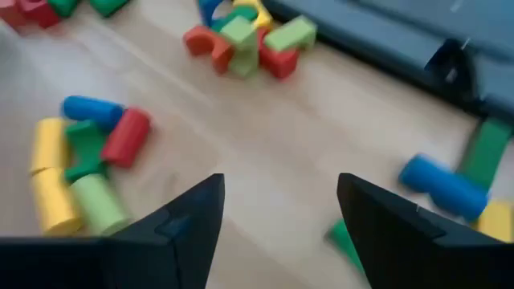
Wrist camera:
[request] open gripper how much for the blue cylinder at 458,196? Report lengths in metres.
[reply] 0.032 metres
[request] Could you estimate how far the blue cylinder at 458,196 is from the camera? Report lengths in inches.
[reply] 8.6 inches
